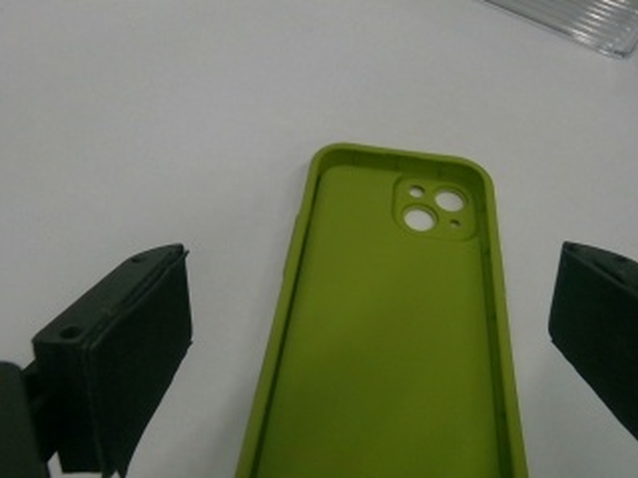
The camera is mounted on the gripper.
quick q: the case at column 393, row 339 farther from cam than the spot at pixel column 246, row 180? No
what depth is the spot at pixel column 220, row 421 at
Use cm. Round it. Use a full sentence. The spot at pixel column 220, row 421 appears at a camera distance of 13 cm.
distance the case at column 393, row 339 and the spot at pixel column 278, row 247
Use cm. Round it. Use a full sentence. The vector from the case at column 393, row 339 to the spot at pixel column 278, row 247 has a length of 6 cm.
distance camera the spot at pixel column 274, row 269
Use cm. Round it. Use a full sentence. The camera sees the spot at pixel column 274, row 269 at a depth of 16 cm.
